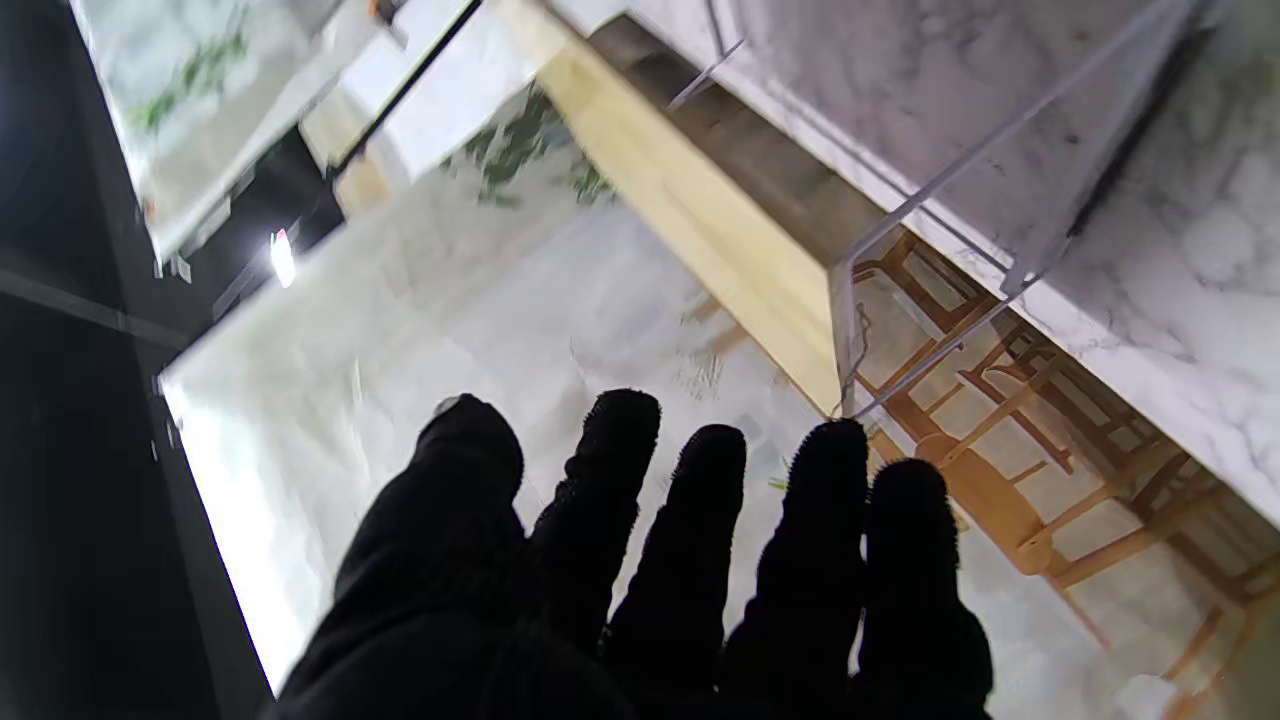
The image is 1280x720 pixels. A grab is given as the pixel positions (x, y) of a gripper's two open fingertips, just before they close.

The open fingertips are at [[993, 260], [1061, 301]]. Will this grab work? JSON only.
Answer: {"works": true}

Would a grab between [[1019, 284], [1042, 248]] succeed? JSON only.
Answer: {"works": false, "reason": "slips"}

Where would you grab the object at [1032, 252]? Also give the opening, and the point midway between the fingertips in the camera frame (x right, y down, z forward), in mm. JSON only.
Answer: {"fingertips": [[1008, 257], [1049, 284]], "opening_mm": 35, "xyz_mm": [292, -82, 395]}

